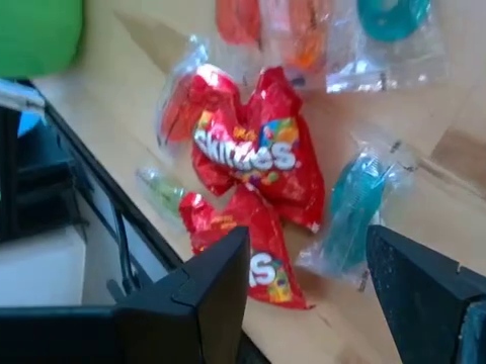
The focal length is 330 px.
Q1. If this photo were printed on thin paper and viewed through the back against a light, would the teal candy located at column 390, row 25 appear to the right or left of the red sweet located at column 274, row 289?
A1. left

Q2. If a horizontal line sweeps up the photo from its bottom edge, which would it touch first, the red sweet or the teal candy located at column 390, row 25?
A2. the red sweet

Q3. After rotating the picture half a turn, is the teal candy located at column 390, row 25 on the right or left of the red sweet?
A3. left

